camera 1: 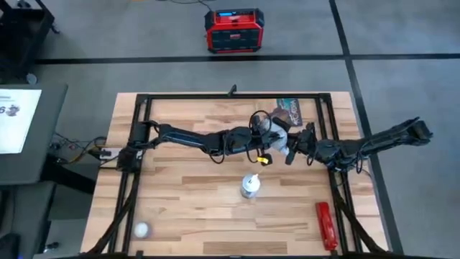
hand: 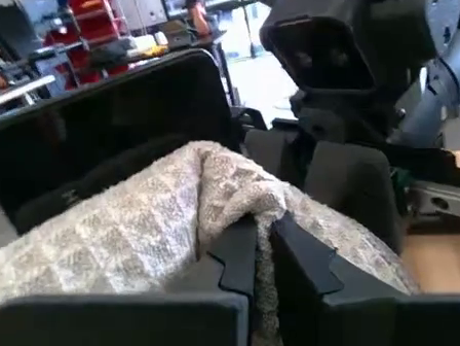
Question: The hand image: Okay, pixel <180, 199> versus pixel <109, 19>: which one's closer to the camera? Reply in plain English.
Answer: Closer: pixel <180, 199>

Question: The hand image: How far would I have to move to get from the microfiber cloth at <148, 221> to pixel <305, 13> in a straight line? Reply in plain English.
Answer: It comes to 100 millimeters.

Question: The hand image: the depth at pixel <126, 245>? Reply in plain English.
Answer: Approximately 95 millimeters.

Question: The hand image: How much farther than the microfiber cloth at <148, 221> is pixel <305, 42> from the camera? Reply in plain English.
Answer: Pixel <305, 42> is 43 millimeters farther back.

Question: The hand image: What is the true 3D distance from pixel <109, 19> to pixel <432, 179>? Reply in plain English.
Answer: Looks like 4005 millimeters.

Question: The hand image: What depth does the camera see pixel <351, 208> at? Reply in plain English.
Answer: The camera is 134 millimeters from pixel <351, 208>.

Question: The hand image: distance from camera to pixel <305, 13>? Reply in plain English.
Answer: I'd say 132 millimeters.

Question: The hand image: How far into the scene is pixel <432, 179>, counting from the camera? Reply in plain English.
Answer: Roughly 133 millimeters from the viewpoint.

